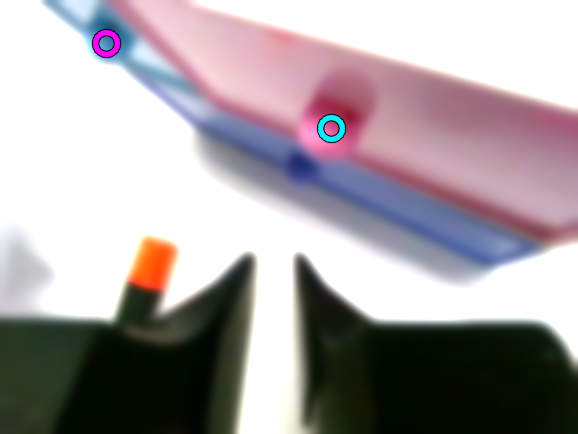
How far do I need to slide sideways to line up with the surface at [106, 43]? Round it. The left/right displacement of the surface at [106, 43] relative to the tool tip is 3 inches left.
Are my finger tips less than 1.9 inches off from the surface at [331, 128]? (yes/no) no
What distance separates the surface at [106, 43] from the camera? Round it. Seen from the camera, the surface at [106, 43] lies at a depth of 6 inches.
